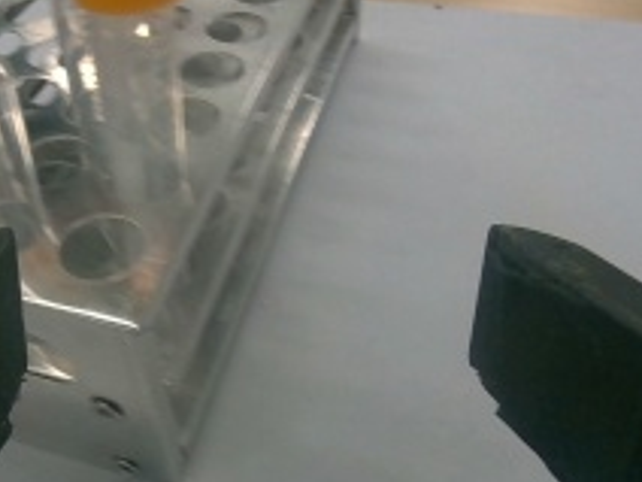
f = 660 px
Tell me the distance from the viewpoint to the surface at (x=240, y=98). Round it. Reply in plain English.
Along the camera's viewing axis, the surface at (x=240, y=98) is 7 in out.
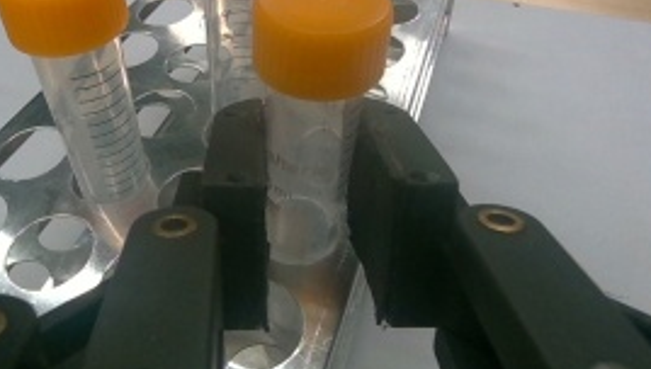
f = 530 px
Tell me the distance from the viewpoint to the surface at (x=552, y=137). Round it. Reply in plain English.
Along the camera's viewing axis, the surface at (x=552, y=137) is 10 in out.
